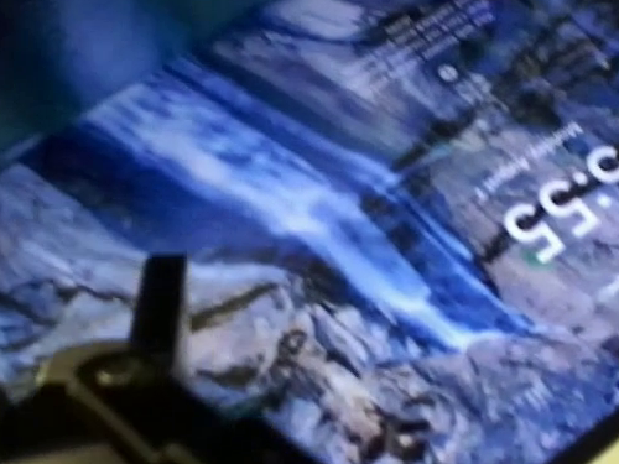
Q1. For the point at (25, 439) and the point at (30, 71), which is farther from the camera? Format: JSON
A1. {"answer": "point at (30, 71)"}

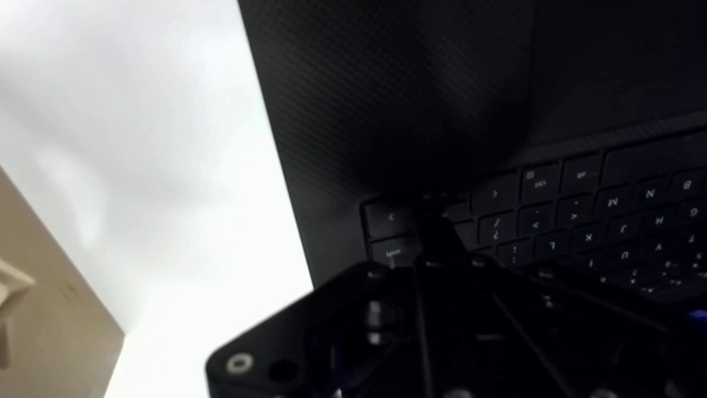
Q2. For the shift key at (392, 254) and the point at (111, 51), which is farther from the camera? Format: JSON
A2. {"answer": "shift key at (392, 254)"}

